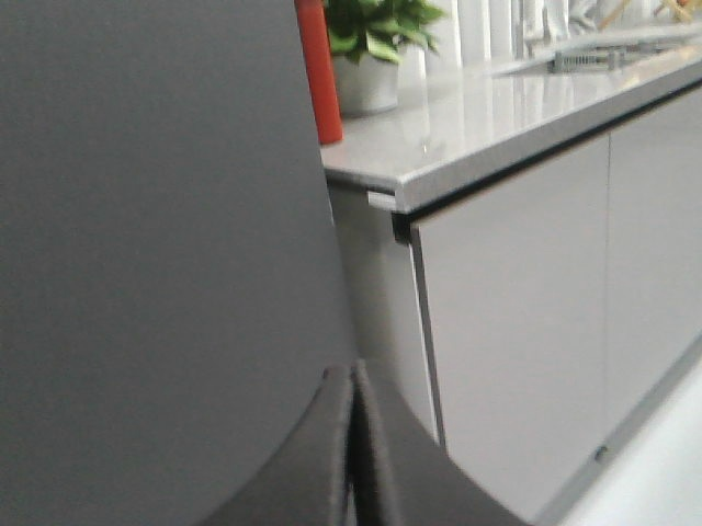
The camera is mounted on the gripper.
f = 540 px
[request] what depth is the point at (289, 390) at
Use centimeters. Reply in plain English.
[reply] Measured from the camera, the point at (289, 390) is 56.6 cm away.
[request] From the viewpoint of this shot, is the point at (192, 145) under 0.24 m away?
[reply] No
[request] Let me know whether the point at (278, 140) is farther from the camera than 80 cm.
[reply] No
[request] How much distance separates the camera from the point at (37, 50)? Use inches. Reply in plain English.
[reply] The distance from the camera to the point at (37, 50) is 14.6 in.
